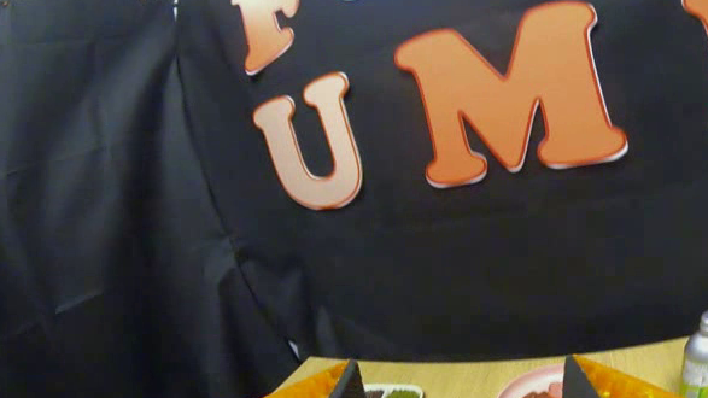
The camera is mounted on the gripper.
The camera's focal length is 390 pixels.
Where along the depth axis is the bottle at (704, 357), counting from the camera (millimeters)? 275 mm
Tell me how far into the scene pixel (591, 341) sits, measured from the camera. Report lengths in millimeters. 616 mm
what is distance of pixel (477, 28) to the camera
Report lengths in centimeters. 61.3 cm
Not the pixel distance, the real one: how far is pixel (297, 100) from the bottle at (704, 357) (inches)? 36.8 in
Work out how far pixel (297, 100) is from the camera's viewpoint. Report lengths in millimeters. 899 mm
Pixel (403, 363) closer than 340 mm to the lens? No
